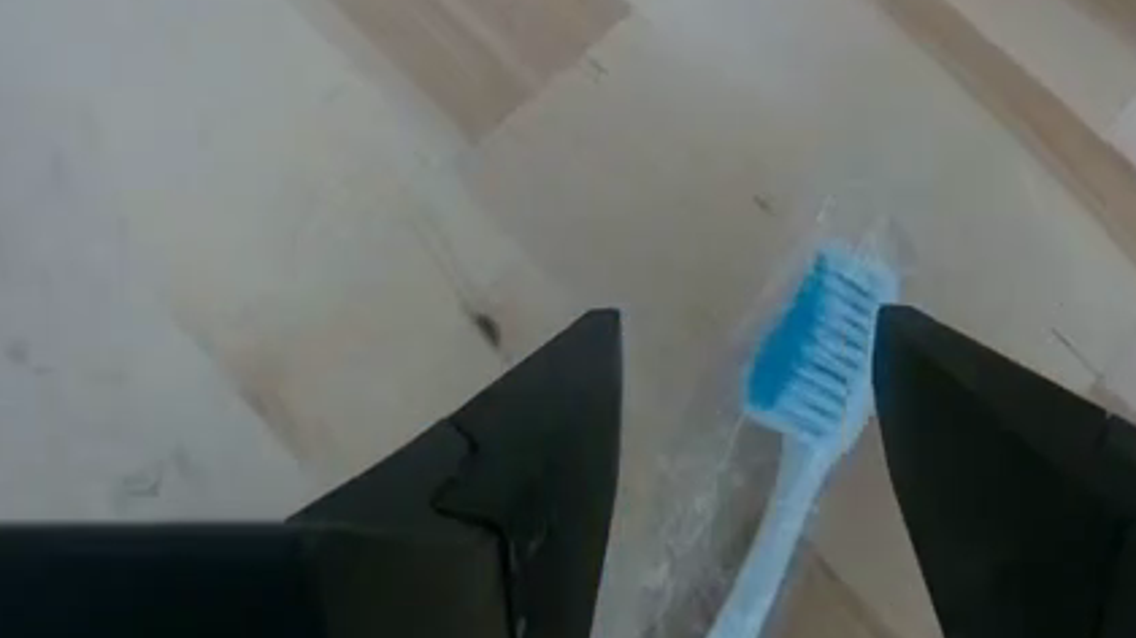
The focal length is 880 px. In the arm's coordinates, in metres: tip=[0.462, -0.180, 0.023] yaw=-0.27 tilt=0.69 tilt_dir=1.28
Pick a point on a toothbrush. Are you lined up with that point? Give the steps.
Toothbrush: pixel (810, 382)
Spot straight below the gripper: (742, 376)
Offset right in the picture ≈ 0.011 m
Offset up in the picture ≈ -0.001 m
Picture right, in the arm's axes = (cos(yaw), sin(yaw)) = (cos(-0.27), sin(-0.27)) = (0.964, -0.267)
Picture up, in the arm's axes = (-sin(yaw), cos(yaw)) = (0.267, 0.964)
Move = offset right * picture right + offset up * picture up = 0.011 * (0.964, -0.267) + (-0.001) * (0.267, 0.964) = (0.010, -0.004) m
Target = tip + move = (0.462, -0.180) + (0.010, -0.004) = (0.472, -0.184) m
Distance to move = sqrt(0.010^2 + (-0.004)^2) = 0.011 m
Lined up (within 0.02 m)? 0.011 < 0.02, so yes
